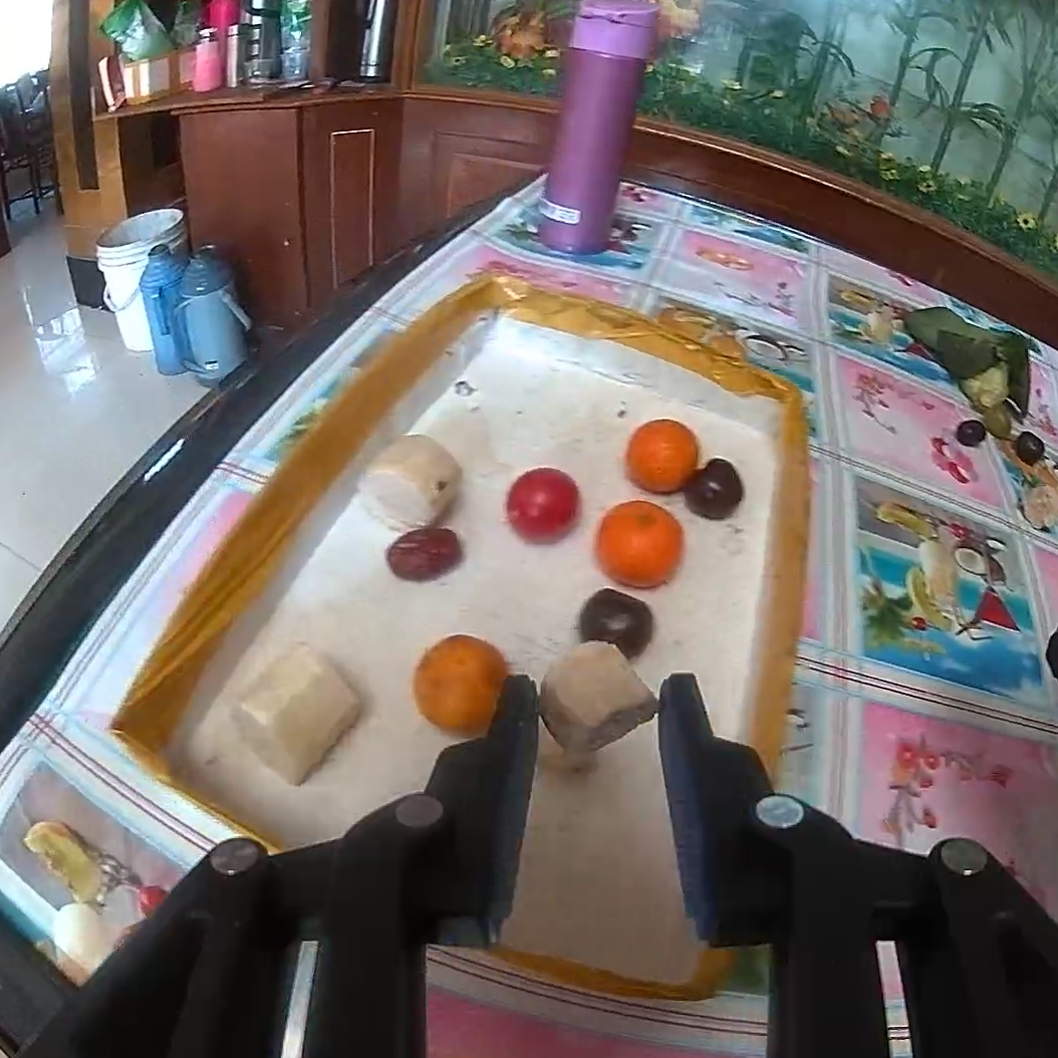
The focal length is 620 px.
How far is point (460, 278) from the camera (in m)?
0.403
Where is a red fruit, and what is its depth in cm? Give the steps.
Location: (545, 501)
Edges: (543, 468), (543, 542)
Apparent size = 542 - 468 = 74 px
Real size ≈ 3.0 cm
Depth = focal length * real size / apparent size = 620 * 3.0 / 74 = 25.1 cm
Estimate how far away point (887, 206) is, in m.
1.062
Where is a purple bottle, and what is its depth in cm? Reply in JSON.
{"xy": [612, 34], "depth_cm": 33.8}
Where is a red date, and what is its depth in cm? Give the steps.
Location: (429, 551)
Edges: (387, 563), (460, 545)
Apparent size = sqrt((460 - 387)^2 + (563 - 545)^2) = 75 px
Real size ≈ 2.9 cm
Depth = focal length * real size / apparent size = 620 * 2.9 / 75 = 24.0 cm
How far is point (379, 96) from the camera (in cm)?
107.5
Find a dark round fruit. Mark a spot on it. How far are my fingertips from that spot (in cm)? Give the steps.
Where the fingertips would meet: at (593, 695), depth ≈ 13.1 cm
Dark round fruit: at (617, 619), depth ≈ 21.7 cm
Ahead = object depth - fingertip depth = 21.7 - 13.1 = 8.6 cm
Right of the fingertips ≈ 0.8 cm
Down from the fingertips ≈ -0.5 cm
Straight-line distance = sqrt(ahead^2 + right^2 + down^2) = sqrt(8.6^2 + 0.8^2 + (-0.5)^2) = 8.7 cm
